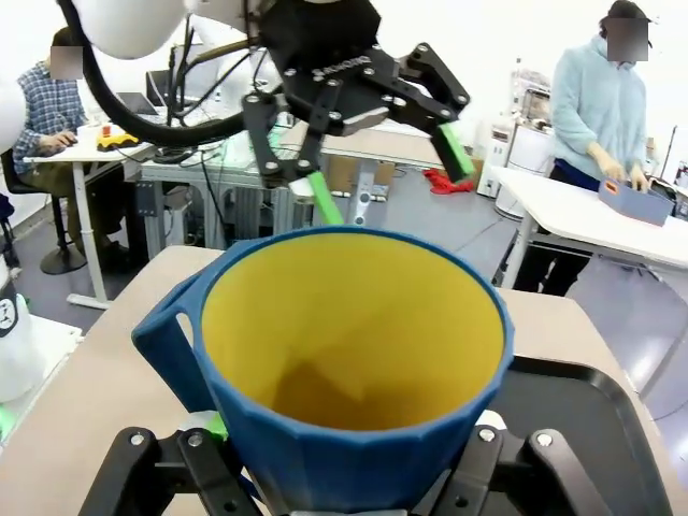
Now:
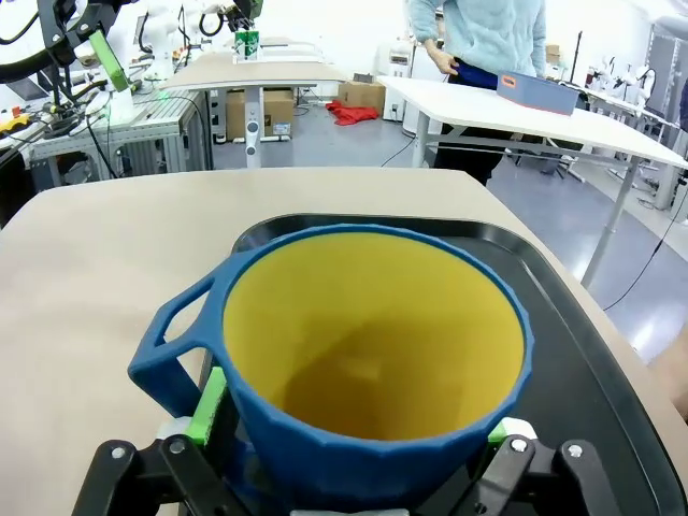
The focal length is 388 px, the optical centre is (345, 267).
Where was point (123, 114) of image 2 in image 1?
[238, 157]
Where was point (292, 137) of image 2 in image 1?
[388, 198]
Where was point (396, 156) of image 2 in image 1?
[485, 232]
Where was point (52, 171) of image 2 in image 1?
[156, 194]
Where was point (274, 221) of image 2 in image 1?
hidden
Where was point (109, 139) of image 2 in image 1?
[220, 178]
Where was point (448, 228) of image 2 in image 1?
[561, 369]
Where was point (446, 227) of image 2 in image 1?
[560, 368]
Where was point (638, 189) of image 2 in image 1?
out of view
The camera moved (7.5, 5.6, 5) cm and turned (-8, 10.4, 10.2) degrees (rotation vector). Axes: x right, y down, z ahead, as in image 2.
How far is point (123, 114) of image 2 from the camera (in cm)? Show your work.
Match in image 1: (238, 157)
Lens distortion: too large to triangulate
Depth ≈ 115.0 cm
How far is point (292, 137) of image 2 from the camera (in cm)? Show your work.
Match in image 1: (388, 198)
Lens distortion: too large to triangulate
Depth ≈ 331.6 cm
